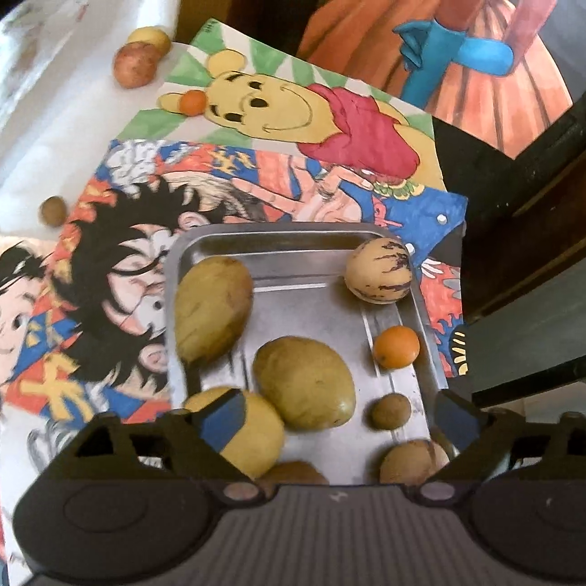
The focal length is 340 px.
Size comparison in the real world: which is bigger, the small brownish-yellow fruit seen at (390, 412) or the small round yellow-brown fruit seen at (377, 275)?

small round yellow-brown fruit

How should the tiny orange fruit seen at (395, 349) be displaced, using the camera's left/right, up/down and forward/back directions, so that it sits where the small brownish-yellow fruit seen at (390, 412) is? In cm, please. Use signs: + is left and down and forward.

(0.5, 4.4, -1.3)

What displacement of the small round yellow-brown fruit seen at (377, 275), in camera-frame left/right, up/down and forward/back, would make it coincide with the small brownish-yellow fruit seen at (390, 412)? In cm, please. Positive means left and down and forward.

(-0.8, 9.8, -1.2)

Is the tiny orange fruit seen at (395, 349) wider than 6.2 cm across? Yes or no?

no

